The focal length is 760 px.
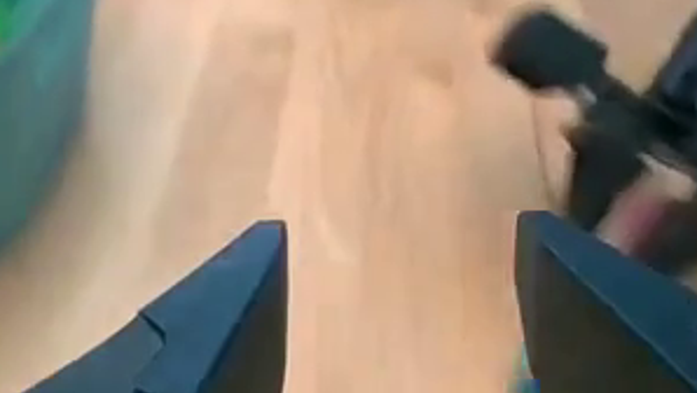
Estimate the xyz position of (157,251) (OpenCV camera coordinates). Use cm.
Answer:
(-8.4, 2.4, 33.2)

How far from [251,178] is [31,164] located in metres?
0.103

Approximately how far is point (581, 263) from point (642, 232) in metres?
0.244

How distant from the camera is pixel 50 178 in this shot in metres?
0.340

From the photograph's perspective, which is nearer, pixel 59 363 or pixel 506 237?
pixel 59 363

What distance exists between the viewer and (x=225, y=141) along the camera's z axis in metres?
0.380

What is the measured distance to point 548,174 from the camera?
0.407 metres

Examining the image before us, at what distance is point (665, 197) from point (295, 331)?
15.9 cm

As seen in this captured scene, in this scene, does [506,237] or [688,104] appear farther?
[506,237]

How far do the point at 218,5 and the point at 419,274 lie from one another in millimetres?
211

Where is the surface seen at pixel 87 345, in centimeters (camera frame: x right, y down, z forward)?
(-10.2, 5.8, 29.8)

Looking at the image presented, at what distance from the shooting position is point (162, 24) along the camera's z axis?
428 millimetres

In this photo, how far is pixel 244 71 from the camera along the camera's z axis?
1.364 feet

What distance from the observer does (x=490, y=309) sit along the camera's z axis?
34.5cm

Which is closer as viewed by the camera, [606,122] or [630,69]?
[606,122]

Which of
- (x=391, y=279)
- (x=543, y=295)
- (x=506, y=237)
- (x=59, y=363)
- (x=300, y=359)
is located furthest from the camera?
(x=506, y=237)

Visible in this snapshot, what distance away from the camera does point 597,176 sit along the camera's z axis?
31.9 cm

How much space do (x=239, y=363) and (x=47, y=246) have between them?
10.78 inches

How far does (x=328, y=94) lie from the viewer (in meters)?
0.415

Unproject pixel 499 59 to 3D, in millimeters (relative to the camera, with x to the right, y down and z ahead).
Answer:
(63, -58, 316)

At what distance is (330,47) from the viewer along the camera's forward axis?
0.441 m

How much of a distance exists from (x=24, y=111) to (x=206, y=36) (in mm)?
169

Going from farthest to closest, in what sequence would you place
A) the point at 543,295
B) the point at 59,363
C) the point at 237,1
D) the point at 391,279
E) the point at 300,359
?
the point at 237,1 → the point at 391,279 → the point at 300,359 → the point at 59,363 → the point at 543,295
